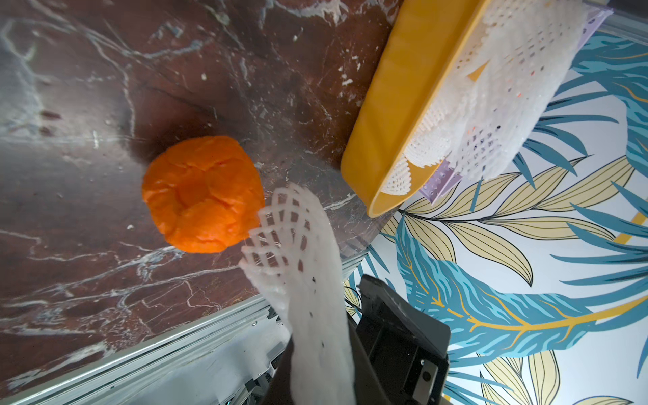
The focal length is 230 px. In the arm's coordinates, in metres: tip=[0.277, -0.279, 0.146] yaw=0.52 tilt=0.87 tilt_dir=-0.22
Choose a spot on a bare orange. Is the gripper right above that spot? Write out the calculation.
Bare orange: at (203, 194)
Going straight down, the gripper lands at: (194, 153)
Gap right in the image: about -0.008 m, ignoring height (the point only appears right of the landing spot because of the viewpoint)
Gap up in the image: about 0.023 m, ignoring height (the point only appears below the landing spot because of the viewpoint)
Image right, in the arm's axes = (cos(yaw), sin(yaw)) = (cos(0.52), sin(0.52)) = (0.868, 0.497)
Image up, in the arm's axes = (-sin(yaw), cos(yaw)) = (-0.497, 0.868)
Move = gap right * image right + gap up * image up = -0.008 * (0.868, 0.497) + 0.023 * (-0.497, 0.868) = (-0.018, 0.016) m
New position = tip + move = (0.277, -0.279) + (-0.018, 0.016) = (0.259, -0.263) m
Distance to move = sqrt((-0.018)^2 + 0.016^2) = 0.024 m
Lined up (within 0.02 m)? 0.024 >= 0.02, so no
